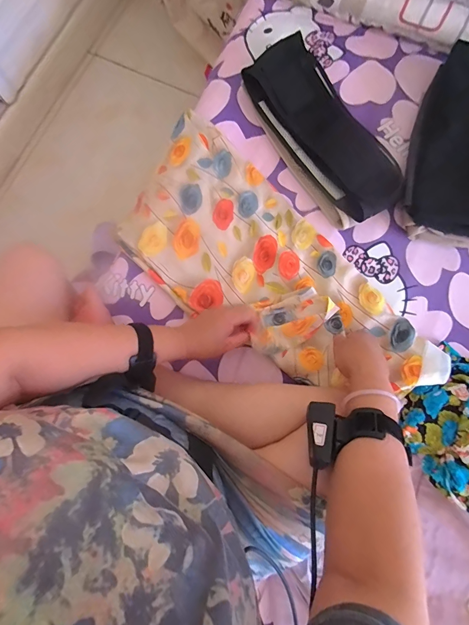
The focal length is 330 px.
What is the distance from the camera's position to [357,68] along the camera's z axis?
0.652 m

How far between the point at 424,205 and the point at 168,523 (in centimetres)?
58.2

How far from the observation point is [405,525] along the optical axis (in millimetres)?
290

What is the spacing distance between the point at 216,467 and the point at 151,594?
0.209 metres

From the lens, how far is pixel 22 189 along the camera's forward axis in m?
1.072

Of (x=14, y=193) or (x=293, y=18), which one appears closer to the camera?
(x=293, y=18)

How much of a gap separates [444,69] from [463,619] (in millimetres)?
871

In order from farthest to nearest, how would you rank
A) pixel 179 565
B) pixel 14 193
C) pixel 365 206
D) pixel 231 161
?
pixel 14 193 → pixel 231 161 → pixel 365 206 → pixel 179 565

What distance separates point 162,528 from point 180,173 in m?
0.560

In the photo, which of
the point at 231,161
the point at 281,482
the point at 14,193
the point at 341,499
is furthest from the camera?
the point at 14,193

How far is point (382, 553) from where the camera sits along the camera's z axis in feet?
0.929

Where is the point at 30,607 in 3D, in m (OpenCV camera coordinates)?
(-0.101, 0.146, 0.165)

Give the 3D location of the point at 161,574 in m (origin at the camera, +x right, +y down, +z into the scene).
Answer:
(-0.045, 0.163, 0.208)

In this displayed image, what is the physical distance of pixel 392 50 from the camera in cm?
65.3

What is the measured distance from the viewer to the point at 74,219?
1.104 metres

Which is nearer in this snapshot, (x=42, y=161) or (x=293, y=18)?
(x=293, y=18)

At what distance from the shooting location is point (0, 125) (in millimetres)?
1019

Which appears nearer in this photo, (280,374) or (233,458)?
(233,458)

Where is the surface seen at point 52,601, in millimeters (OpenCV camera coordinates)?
(-95, 151, 174)

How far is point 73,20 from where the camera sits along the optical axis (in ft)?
3.532

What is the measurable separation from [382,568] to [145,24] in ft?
5.194

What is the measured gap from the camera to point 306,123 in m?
0.605

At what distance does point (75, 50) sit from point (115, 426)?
134.4cm
